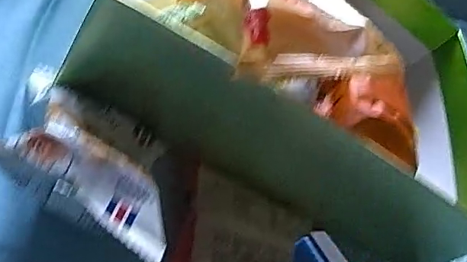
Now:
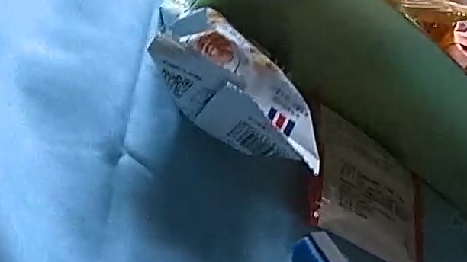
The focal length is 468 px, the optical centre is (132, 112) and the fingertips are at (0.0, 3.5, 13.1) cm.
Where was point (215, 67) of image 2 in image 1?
[44, 169]
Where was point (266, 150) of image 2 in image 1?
[111, 239]
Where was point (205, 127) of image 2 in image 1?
[56, 214]
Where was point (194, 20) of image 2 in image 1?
[42, 108]
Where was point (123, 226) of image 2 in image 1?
out of view
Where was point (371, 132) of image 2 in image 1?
[259, 189]
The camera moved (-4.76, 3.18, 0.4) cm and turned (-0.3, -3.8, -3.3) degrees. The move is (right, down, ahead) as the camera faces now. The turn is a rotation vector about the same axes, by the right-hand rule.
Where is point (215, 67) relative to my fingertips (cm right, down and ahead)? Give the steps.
Match in image 1: (44, 169)
Lens distortion: small
With the camera's turn undone = (44, 169) rotated by (0.3, 3.8, 3.3) degrees = (73, 162)
Parallax in x = 73 - 215 = -142 px
Pixels from centre = 73 - 132 = -59 px
Depth = (focal length * move right - pixels from centre * move ahead) / parallax = (468 * (-4.76) - (-59) * 0.4) / (-142) = (-2227.68 - (-23.6)) / (-142) = -2204.08 / (-142) = 15.5 cm
Right of the camera = (x - centre x) * depth / focal length = (215 - 132) * 15.5 / 468 = 2.7 cm
Down from the camera = (y - centre y) * depth / focal length = (67 - 112) * 15.5 / 468 = -1.5 cm
From the fingertips = (right, down, depth) - fingertips = (2.7, -1.5, 15.5) - (0.0, 3.5, 13.1) = (2.7, -5.0, 2.4) cm
Between the fingers? no
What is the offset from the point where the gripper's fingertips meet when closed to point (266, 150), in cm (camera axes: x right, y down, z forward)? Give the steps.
Match in image 1: (111, 239)
Lens distortion: small
With the camera's turn undone = (111, 239) rotated by (0.3, 3.8, 3.3) degrees = (135, 236)
Parallax in x = 135 - 266 = -131 px
Pixels from centre = 135 - 132 = 3 px
Depth = (focal length * move right - pixels from centre * move ahead) / parallax = (468 * (-4.76) - 3 * 0.4) / (-131) = (-2227.68 - 1.2) / (-131) = -2228.88 / (-131) = 17.0 cm
Right of the camera = (x - centre x) * depth / focal length = (266 - 132) * 17.0 / 468 = 4.9 cm
Down from the camera = (y - centre y) * depth / focal length = (150 - 112) * 17.0 / 468 = 1.4 cm
From the fingertips = (right, down, depth) - fingertips = (4.9, 1.4, 17.0) - (0.0, 3.5, 13.1) = (4.9, -2.1, 3.9) cm
Between the fingers? no
